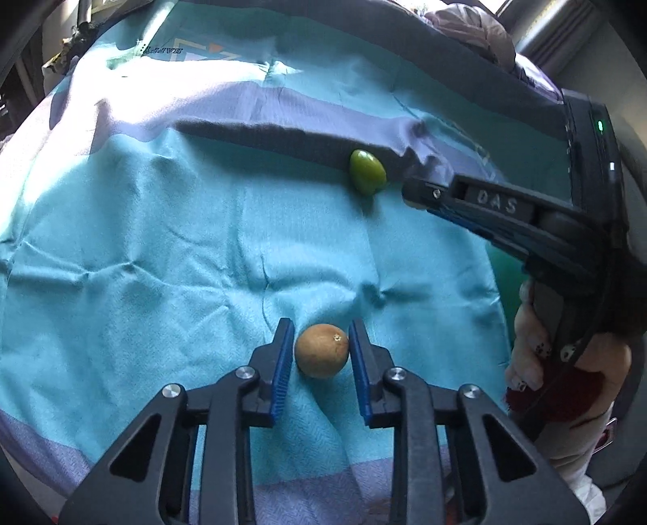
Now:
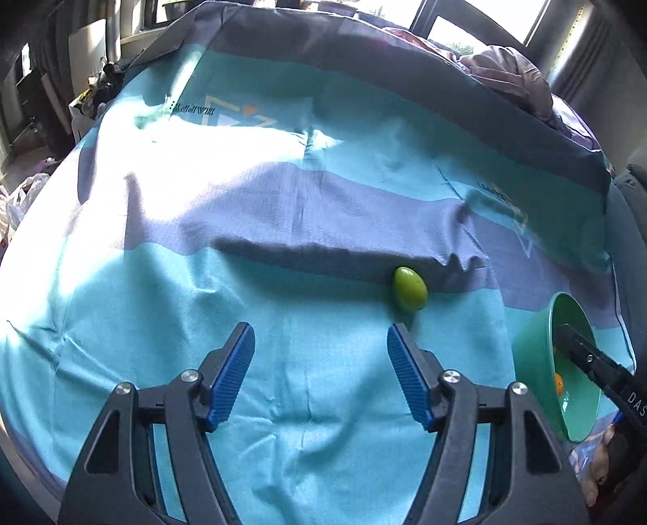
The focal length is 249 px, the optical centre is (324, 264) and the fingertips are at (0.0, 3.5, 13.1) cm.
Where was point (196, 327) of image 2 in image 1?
[149, 186]
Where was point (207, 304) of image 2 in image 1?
[162, 169]
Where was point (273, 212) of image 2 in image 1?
[233, 109]
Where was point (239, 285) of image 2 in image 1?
[197, 160]
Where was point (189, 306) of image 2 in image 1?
[145, 167]
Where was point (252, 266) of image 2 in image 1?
[211, 146]
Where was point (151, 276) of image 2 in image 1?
[111, 157]
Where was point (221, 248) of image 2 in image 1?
[182, 129]
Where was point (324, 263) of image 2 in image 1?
[280, 143]
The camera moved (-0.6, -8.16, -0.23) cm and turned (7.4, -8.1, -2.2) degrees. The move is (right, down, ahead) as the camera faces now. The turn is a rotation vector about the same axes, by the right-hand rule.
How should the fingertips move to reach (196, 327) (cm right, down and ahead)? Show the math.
In image 1: (149, 186)
Lens distortion: too large to triangulate
Depth ≈ 15.1 cm
Right of the camera ≈ -8.8 cm
Down from the camera ≈ 4.4 cm
From the fingertips = (right, down, depth) - fingertips = (-8.8, 4.4, 15.1) - (0.0, 3.5, 13.1) = (-8.8, 0.9, 2.0) cm
Between the fingers? no
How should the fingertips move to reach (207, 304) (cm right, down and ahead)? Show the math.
In image 1: (162, 169)
Lens distortion: too large to triangulate
Depth ≈ 16.4 cm
Right of the camera ≈ -8.5 cm
Down from the camera ≈ 2.9 cm
From the fingertips = (right, down, depth) - fingertips = (-8.5, 2.9, 16.4) - (0.0, 3.5, 13.1) = (-8.5, -0.6, 3.3) cm
Between the fingers? no
